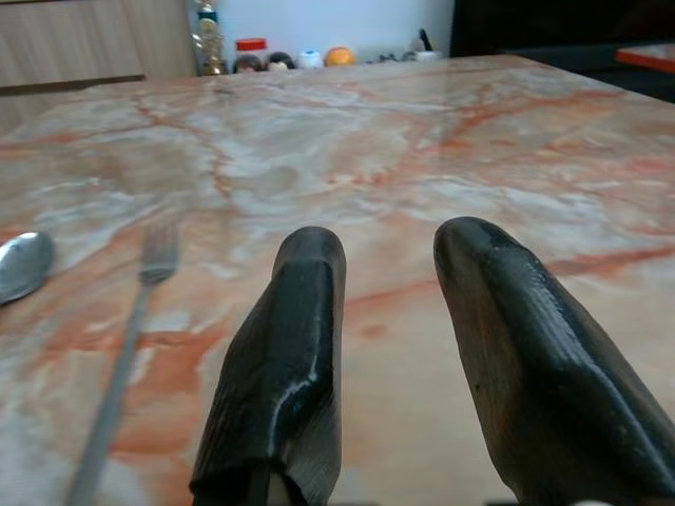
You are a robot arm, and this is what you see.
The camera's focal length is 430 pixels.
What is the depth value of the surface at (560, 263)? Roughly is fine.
259 millimetres
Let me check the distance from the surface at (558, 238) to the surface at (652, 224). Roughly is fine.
72 millimetres
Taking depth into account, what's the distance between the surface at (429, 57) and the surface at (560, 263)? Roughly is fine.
1363 millimetres
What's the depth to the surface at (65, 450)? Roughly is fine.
173 millimetres
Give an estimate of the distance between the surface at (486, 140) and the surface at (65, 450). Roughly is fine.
435 millimetres
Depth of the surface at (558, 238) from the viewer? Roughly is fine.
282 millimetres
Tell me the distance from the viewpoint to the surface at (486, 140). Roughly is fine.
450 millimetres
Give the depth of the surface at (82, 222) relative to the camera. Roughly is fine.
340 millimetres
